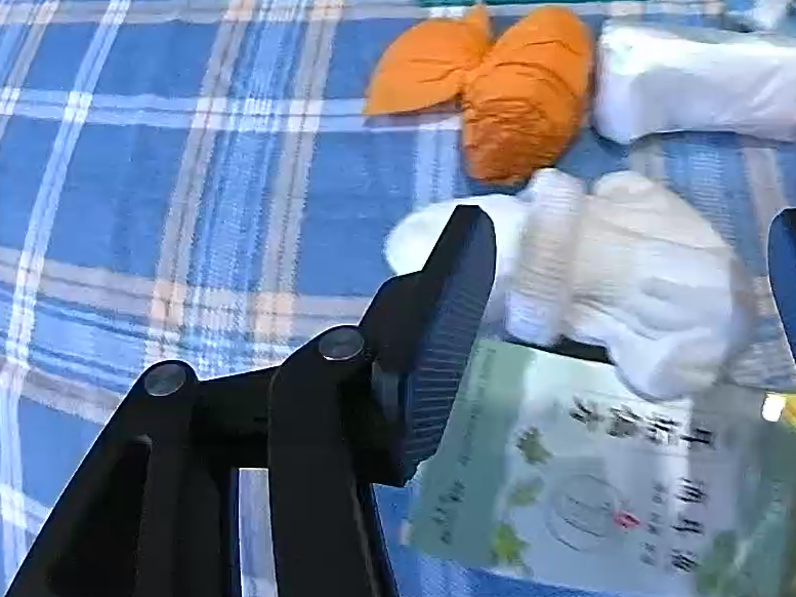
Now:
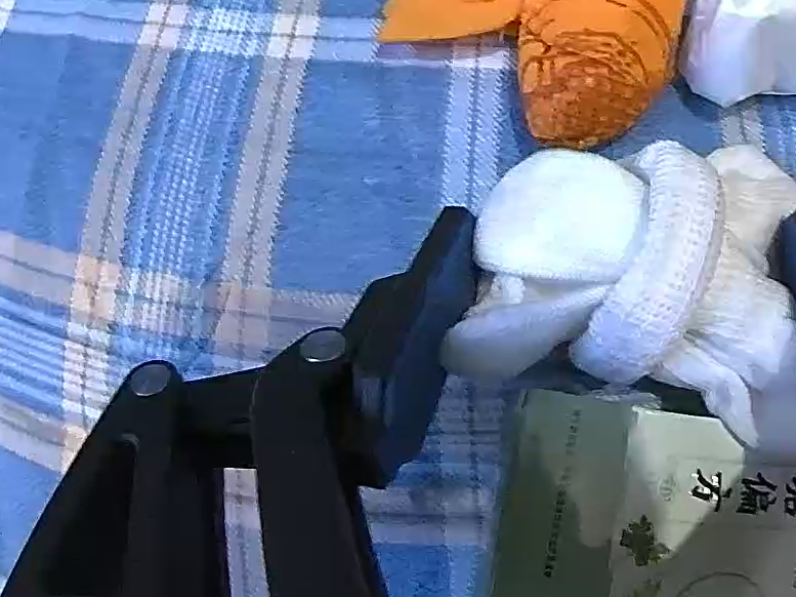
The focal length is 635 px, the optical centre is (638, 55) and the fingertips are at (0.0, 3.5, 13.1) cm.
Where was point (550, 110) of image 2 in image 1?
[479, 157]
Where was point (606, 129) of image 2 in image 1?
[523, 168]
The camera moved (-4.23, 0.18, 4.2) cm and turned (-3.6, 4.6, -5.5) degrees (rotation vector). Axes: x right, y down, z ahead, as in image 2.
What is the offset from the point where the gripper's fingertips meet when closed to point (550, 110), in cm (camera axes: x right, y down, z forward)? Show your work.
Same point in image 1: (479, 157)
Lens distortion: small
Corrected for the turn = (479, 157) rotated by (3.6, -4.6, 5.5) degrees = (418, 100)
Shift in x = 418 - 550 = -132 px
Pixels from centre = 418 - 638 = -220 px
Depth = (focal length * move right - pixels from centre * move ahead) / shift = (635 * (-4.23) - (-220) * 4.2) / (-132) = (-2686.05 - (-924)) / (-132) = -1762.05 / (-132) = 13.3 cm
Right of the camera = (x - centre x) * depth / focal length = (550 - 638) * 13.3 / 635 = -1.8 cm
Down from the camera = (y - centre y) * depth / focal length = (110 - 55) * 13.3 / 635 = 1.2 cm
Offset = (right, down, depth) - fingertips = (-1.8, 1.2, 13.3) - (0.0, 3.5, 13.1) = (-1.8, -2.3, 0.2) cm
Between the fingers? no
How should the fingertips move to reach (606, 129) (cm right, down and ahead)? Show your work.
Same point in image 1: (523, 168)
Lens distortion: small
Corrected for the turn = (523, 168) rotated by (3.6, -4.6, 5.5) degrees = (462, 115)
Shift in x = 462 - 606 = -144 px
Pixels from centre = 462 - 638 = -176 px
Depth = (focal length * move right - pixels from centre * move ahead) / shift = (635 * (-4.23) - (-176) * 4.2) / (-144) = (-2686.05 - (-739.2)) / (-144) = -1946.85 / (-144) = 13.5 cm
Right of the camera = (x - centre x) * depth / focal length = (606 - 638) * 13.5 / 635 = -0.7 cm
Down from the camera = (y - centre y) * depth / focal length = (129 - 55) * 13.5 / 635 = 1.6 cm
Offset = (right, down, depth) - fingertips = (-0.7, 1.6, 13.5) - (0.0, 3.5, 13.1) = (-0.7, -1.9, 0.4) cm
Between the fingers? maybe
